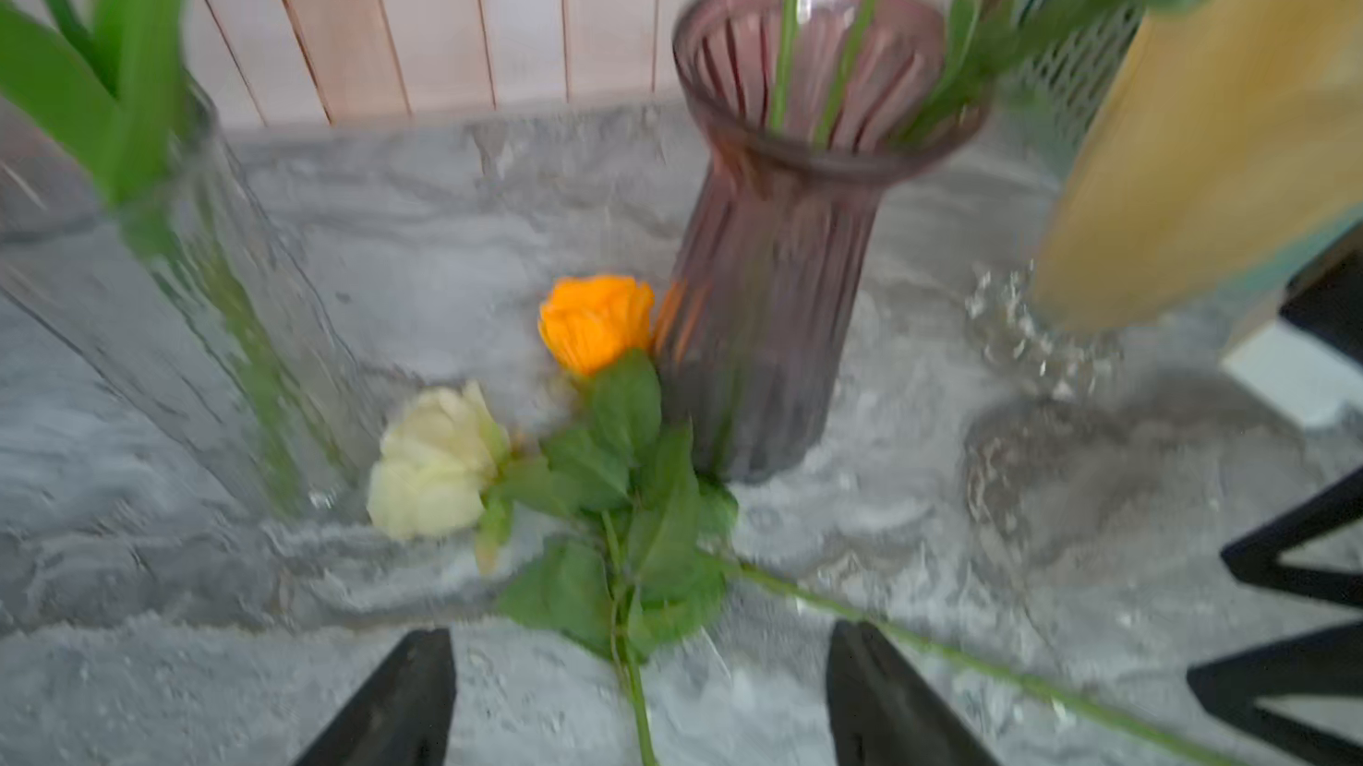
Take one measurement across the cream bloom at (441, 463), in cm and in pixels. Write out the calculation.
Physical size ≈ 5.1 cm
Opposite edges: (382, 438), (489, 484)
Apparent size = sqrt((489 - 382)^2 + (484 - 438)^2) = 116 px
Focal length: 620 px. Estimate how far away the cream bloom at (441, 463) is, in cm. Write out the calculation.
Depth = focal length * physical size / apparent size = 620 * 5.1 / 116 = 27.3 cm
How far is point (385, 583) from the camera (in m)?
0.294
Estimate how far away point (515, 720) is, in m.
0.265
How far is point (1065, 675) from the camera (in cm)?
28.1
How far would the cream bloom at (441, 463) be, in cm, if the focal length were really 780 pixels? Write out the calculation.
Depth = focal length * physical size / apparent size = 780 * 5.1 / 116 = 34.3 cm
